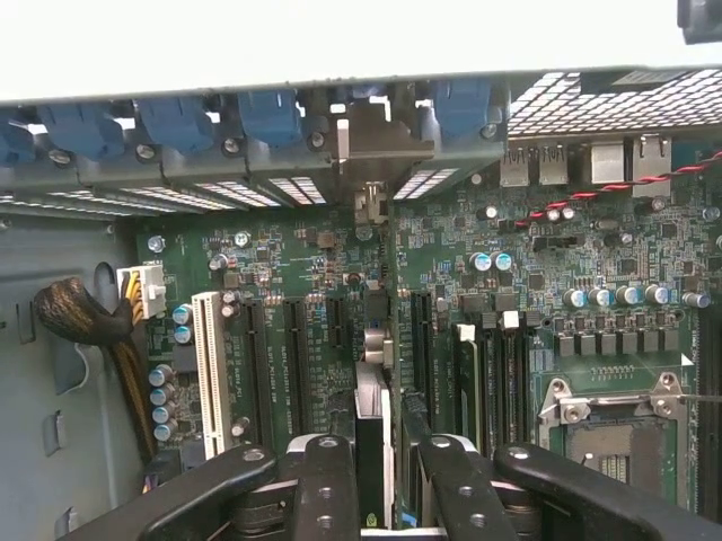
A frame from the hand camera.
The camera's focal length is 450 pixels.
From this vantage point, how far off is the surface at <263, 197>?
16.7 centimetres
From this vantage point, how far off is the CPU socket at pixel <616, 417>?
22.1 centimetres
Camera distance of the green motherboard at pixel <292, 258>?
21.5 centimetres
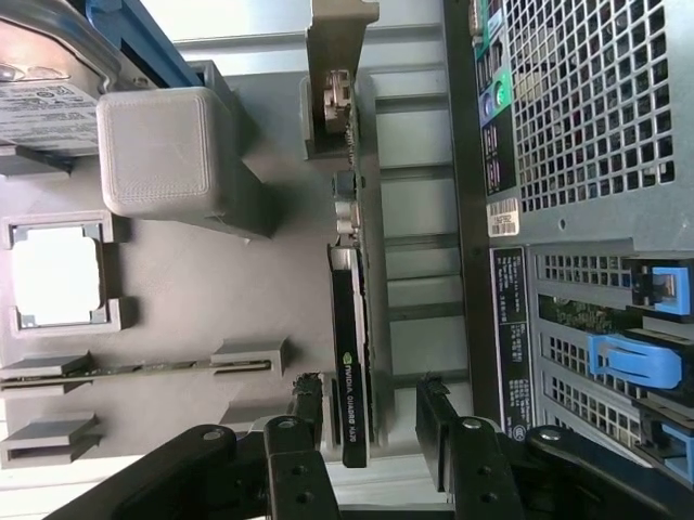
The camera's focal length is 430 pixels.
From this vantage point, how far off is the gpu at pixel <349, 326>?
16.5 centimetres
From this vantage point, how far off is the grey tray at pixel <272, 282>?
23.9 centimetres
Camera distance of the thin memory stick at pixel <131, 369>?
22.1 centimetres
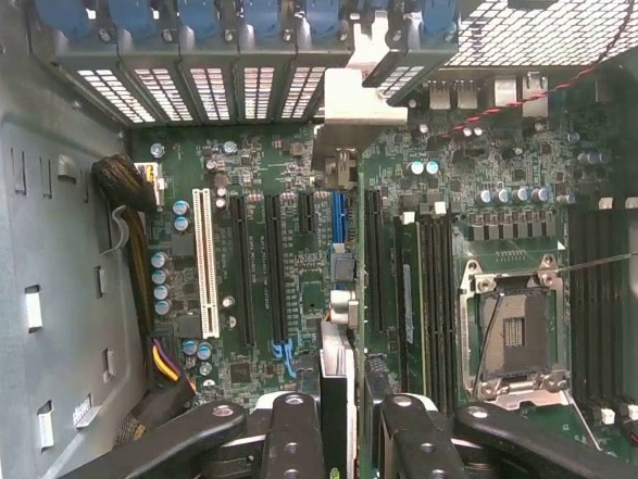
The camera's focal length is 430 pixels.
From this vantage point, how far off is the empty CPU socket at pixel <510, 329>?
28.6 centimetres
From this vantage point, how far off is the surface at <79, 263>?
17.1 centimetres
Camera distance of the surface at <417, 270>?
24.8 centimetres
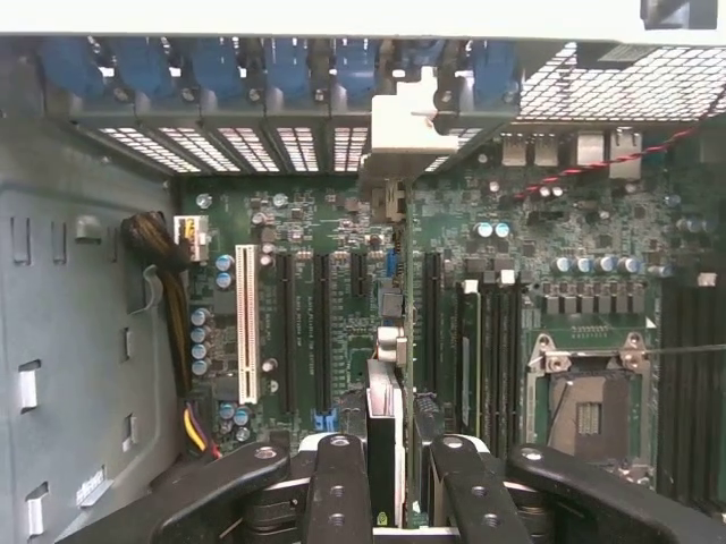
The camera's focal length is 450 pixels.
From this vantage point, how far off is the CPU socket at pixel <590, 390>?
26.2 centimetres
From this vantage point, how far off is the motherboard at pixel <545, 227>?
25.7 centimetres
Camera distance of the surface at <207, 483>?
8.7 centimetres
